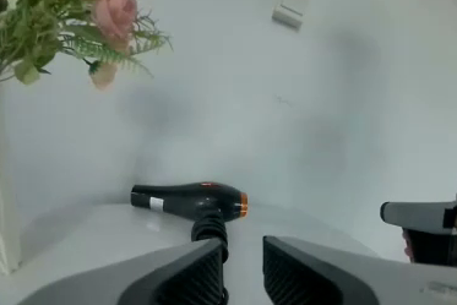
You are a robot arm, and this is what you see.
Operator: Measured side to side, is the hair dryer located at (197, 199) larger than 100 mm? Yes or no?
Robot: no
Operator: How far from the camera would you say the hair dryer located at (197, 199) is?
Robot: 35.0 cm
